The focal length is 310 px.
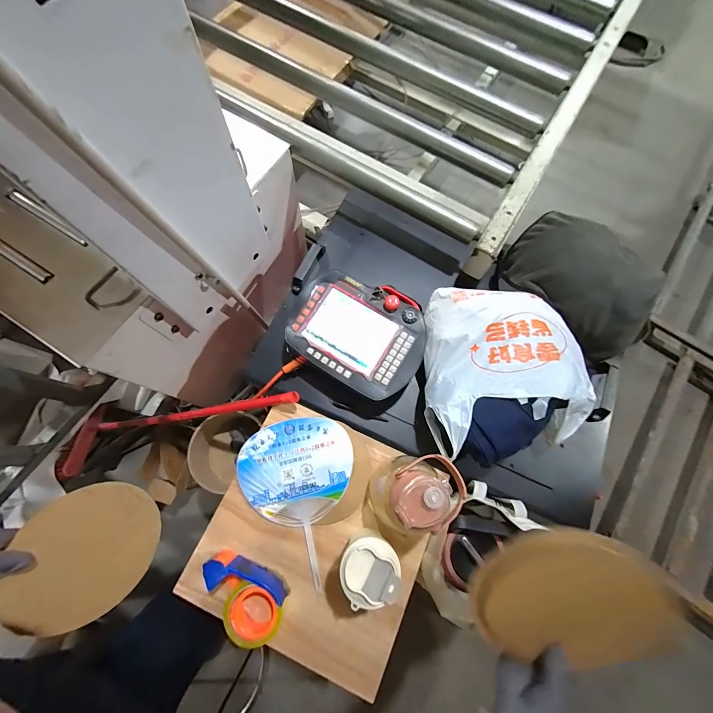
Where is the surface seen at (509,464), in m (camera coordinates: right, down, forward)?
(0.313, 0.221, 0.644)

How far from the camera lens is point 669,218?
1.590 meters

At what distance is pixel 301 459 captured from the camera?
638mm

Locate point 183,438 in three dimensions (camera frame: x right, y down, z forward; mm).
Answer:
(-579, 273, 1054)

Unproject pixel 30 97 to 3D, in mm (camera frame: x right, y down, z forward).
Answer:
(-294, -234, 284)

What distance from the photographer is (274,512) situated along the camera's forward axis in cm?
61.0

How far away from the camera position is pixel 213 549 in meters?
0.598

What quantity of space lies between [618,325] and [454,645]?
3.534ft

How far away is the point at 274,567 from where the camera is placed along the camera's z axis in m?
0.589

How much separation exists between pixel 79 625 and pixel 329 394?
20.59 inches

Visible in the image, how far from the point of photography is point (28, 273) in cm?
60.3

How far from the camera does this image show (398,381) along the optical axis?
0.614 m

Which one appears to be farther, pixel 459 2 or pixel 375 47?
pixel 459 2

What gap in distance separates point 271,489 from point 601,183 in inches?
88.03

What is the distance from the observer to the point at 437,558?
0.541 m

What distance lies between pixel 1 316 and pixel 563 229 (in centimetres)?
112.9

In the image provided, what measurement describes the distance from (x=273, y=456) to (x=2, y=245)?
2.183 feet

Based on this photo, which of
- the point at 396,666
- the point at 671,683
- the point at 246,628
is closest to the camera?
the point at 246,628

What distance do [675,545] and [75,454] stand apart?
6.921ft

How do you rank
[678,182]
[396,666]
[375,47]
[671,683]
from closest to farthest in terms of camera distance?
[375,47]
[396,666]
[671,683]
[678,182]

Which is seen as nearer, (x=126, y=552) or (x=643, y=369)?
(x=126, y=552)

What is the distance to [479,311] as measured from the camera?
608mm

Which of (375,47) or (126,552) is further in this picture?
(375,47)
